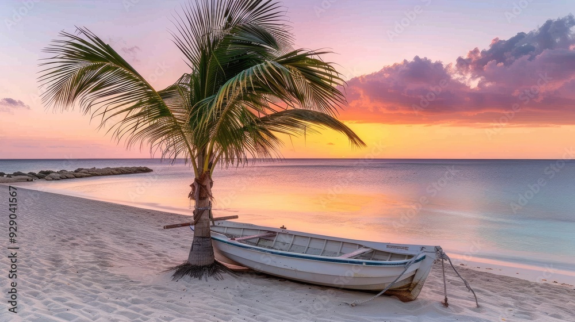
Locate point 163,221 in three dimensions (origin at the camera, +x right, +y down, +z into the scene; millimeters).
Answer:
(-4707, 2282, 12742)

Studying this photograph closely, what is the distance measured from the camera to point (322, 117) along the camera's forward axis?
5.58 meters

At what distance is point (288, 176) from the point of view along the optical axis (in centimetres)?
5028

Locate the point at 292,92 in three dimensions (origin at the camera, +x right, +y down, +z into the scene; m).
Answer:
(0.06, -0.83, 4.04)

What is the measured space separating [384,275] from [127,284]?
159 inches

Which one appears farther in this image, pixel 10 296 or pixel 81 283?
pixel 81 283

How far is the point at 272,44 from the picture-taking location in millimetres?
6129

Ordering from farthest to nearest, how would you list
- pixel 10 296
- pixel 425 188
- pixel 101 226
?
pixel 425 188
pixel 101 226
pixel 10 296

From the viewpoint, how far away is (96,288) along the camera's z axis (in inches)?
200

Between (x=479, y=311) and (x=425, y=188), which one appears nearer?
(x=479, y=311)

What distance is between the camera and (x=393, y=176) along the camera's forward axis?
51781 millimetres

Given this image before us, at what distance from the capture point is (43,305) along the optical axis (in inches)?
167

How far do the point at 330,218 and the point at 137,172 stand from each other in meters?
48.3

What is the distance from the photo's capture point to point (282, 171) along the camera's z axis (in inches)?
2790

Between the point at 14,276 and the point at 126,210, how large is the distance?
9.90 m

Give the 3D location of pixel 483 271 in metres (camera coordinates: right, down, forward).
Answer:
(4.53, 2.55, 7.74)

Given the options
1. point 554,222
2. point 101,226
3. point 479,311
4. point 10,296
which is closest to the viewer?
point 10,296

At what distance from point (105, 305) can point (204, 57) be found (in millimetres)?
3984

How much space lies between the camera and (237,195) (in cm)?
2552

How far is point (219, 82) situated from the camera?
19.4 ft

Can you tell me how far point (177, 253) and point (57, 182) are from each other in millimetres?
30320

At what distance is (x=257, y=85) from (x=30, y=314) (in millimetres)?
3907

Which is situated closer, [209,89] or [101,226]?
[209,89]
